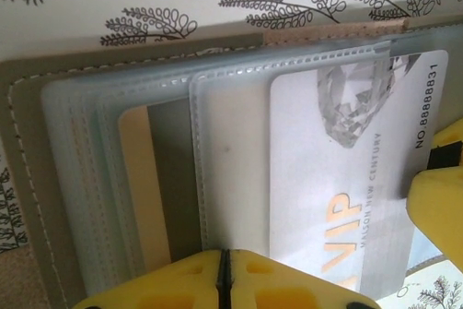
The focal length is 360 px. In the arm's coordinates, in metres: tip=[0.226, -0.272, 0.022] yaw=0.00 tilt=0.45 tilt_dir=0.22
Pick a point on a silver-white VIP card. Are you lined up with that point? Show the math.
Silver-white VIP card: pixel (352, 180)
Spot straight below the gripper: (207, 243)
Error right in the image ≈ 0.037 m
Error up in the image ≈ 0.018 m
Image right, in the arm's axes = (cos(yaw), sin(yaw)) = (cos(0.00), sin(0.00)) = (1.000, 0.000)
Image up, in the arm's axes = (-sin(yaw), cos(yaw)) = (0.000, 1.000)
Move = error right * image right + error up * image up = 0.037 * (1.000, 0.000) + 0.018 * (0.000, 1.000) = (0.037, 0.018) m
Target = tip + move = (0.226, -0.272) + (0.037, 0.018) = (0.263, -0.254) m
Distance to move = sqrt(0.037^2 + 0.018^2) = 0.041 m
Lined up (within 0.02 m)? 0.041 >= 0.02, so no
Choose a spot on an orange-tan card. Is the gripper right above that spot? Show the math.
Orange-tan card: pixel (138, 180)
Spot straight below the gripper: (207, 243)
Error right in the image ≈ -0.019 m
Error up in the image ≈ 0.029 m
Image right, in the arm's axes = (cos(yaw), sin(yaw)) = (cos(0.00), sin(0.00)) = (1.000, 0.000)
Image up, in the arm's axes = (-sin(yaw), cos(yaw)) = (0.000, 1.000)
Move = error right * image right + error up * image up = -0.019 * (1.000, 0.000) + 0.029 * (0.000, 1.000) = (-0.019, 0.029) m
Target = tip + move = (0.226, -0.272) + (-0.019, 0.029) = (0.207, -0.243) m
Distance to move = sqrt((-0.019)^2 + 0.029^2) = 0.035 m
Lined up (within 0.02 m)? 0.035 >= 0.02, so no
